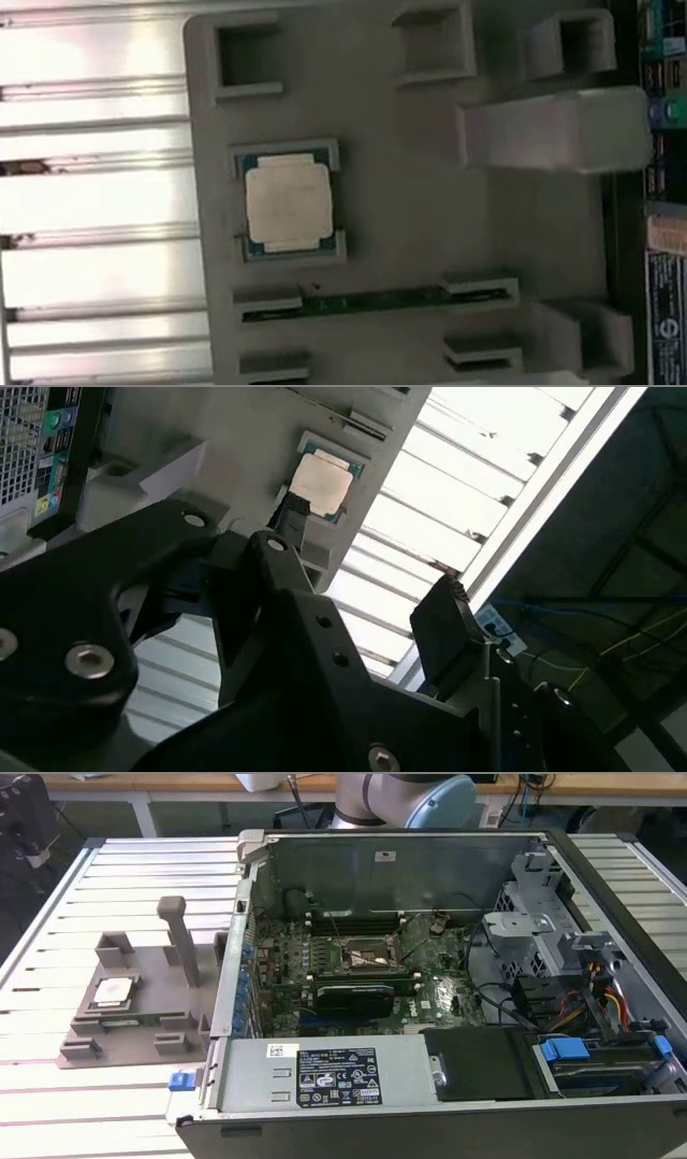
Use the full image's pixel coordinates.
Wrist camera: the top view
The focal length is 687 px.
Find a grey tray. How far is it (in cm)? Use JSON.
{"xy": [407, 232], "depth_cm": 36.6}
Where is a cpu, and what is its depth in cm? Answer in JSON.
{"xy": [288, 203], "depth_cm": 34.8}
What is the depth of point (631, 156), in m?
0.227
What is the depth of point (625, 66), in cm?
35.5
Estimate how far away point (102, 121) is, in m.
0.366
